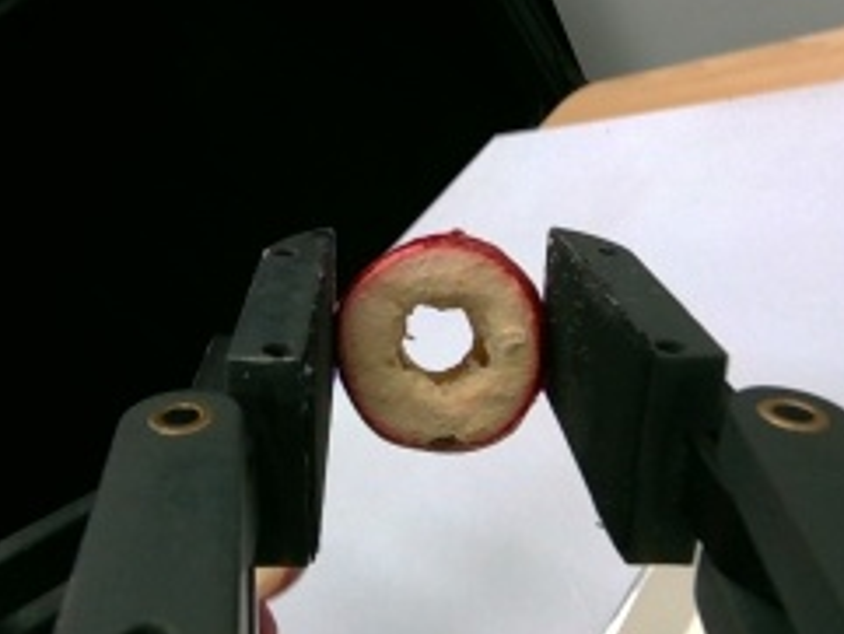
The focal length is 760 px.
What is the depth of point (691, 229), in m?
0.359
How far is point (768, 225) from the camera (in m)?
0.327
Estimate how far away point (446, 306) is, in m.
0.085
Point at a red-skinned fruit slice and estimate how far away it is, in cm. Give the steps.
Pixel: (446, 411)
Endpoints: (439, 236), (439, 450)
Size in the image = 450 - 236 = 214 px
Actual size ≈ 2.4 cm
Distance from the camera = focal length × actual size / size in the image = 760 × 2.4 / 214 = 8.5 cm
